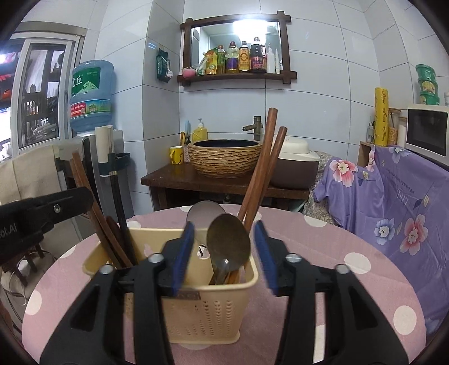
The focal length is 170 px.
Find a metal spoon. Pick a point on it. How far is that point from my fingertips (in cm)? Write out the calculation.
Where the fingertips would meet: pixel (225, 229), depth ≈ 12.9 cm
Metal spoon: pixel (228, 238), depth ≈ 11.8 cm
Forward = object depth - fingertip depth = 11.8 - 12.9 = -1.1 cm
Right of the fingertips ≈ 0.2 cm
Down from the fingertips ≈ 0.4 cm
Distance = √(forward² + right² + down²) = √((-1.1)² + 0.2² + 0.4²) = 1.2 cm
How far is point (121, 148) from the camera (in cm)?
84.7
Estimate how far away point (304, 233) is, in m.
0.385
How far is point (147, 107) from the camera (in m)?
0.799
